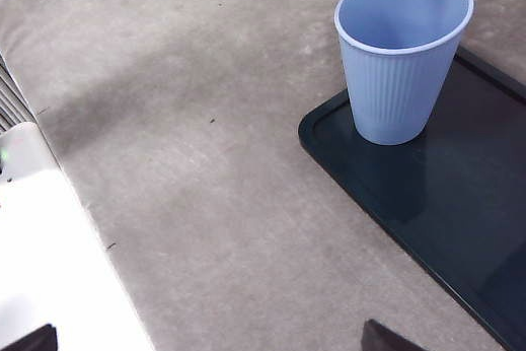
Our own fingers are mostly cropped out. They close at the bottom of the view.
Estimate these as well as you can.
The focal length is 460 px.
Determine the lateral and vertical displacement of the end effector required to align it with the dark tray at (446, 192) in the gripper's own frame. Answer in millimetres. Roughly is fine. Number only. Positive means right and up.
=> (177, -28)
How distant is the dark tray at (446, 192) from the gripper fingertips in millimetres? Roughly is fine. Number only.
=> 288
